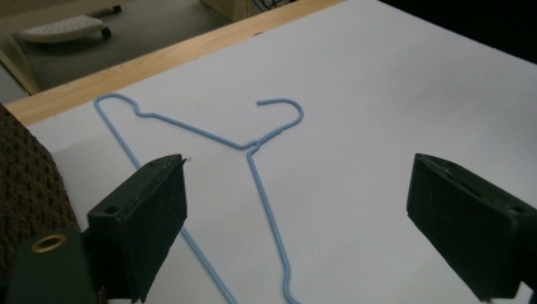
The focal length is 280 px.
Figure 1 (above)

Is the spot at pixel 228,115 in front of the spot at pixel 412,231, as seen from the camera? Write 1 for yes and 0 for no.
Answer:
0
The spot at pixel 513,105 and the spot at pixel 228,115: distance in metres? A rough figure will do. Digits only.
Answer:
0.37
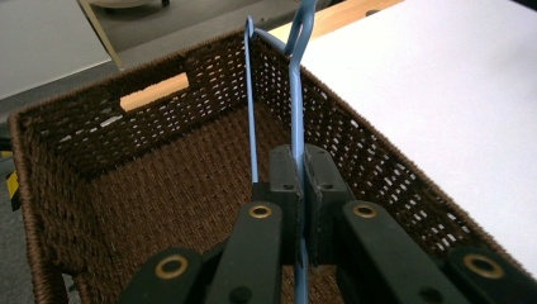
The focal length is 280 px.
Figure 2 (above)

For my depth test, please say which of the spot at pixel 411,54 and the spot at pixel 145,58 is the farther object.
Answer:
spot at pixel 145,58
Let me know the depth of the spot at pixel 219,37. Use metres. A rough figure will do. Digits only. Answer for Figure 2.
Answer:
0.31
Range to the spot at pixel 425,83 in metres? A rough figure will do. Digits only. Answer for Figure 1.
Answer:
0.38
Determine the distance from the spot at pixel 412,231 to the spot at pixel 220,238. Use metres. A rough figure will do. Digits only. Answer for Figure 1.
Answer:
0.17
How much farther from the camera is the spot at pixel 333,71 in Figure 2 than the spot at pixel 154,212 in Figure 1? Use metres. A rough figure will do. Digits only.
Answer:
0.38
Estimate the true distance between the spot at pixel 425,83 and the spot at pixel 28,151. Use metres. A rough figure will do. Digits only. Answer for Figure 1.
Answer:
0.46
